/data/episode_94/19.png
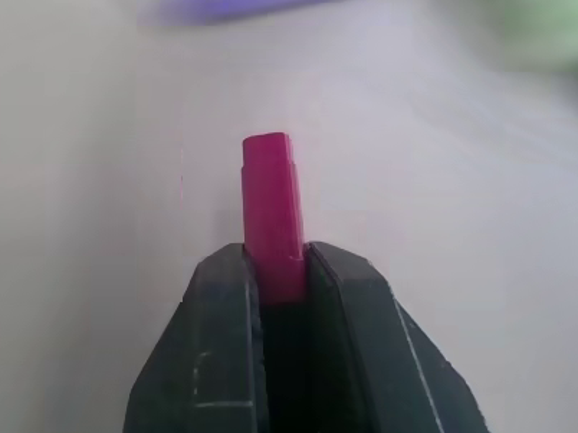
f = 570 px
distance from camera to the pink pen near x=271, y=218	9.0 centimeters
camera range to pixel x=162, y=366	6.4 centimeters
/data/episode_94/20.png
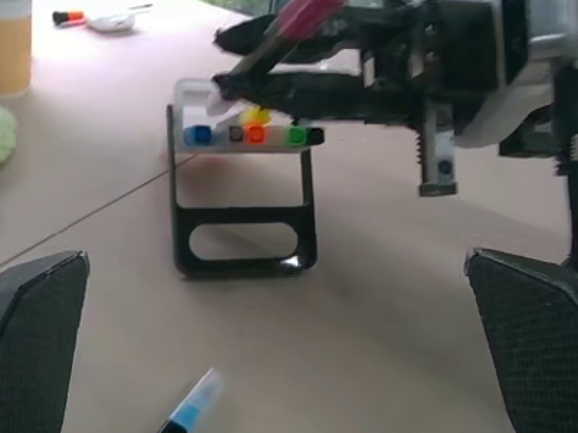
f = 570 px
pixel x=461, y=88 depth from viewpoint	23.4 centimeters
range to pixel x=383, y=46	25.6 centimeters
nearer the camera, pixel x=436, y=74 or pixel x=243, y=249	pixel x=436, y=74
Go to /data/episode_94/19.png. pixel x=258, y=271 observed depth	8.5 centimeters
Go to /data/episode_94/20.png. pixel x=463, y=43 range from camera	22.9 centimeters
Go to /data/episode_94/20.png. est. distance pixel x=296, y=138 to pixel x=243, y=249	7.4 centimeters
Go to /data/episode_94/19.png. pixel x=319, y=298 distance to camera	7.7 centimeters
